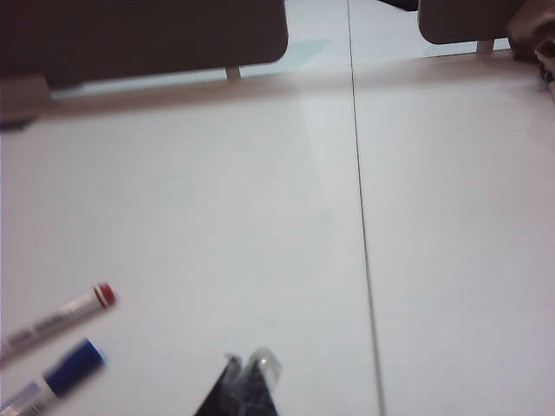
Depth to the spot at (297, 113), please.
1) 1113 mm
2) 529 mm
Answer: 2) 529 mm
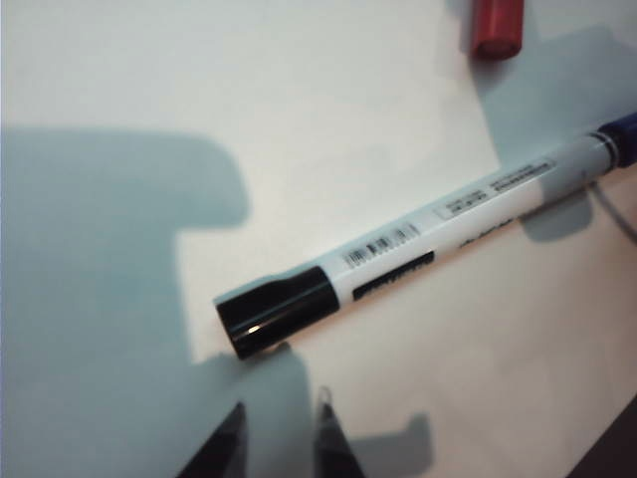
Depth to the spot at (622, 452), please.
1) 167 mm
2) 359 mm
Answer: 1) 167 mm
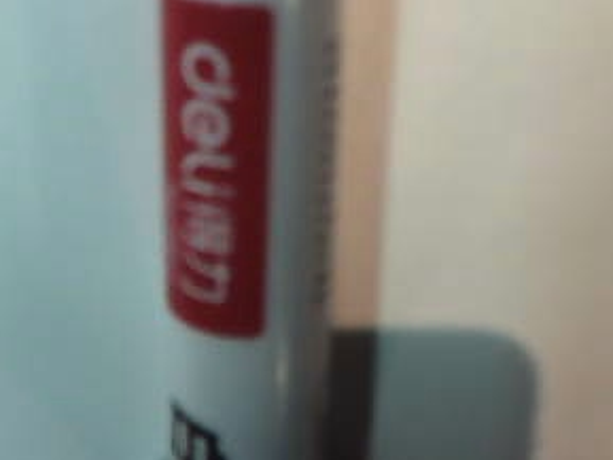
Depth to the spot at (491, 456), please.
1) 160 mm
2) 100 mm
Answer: 2) 100 mm
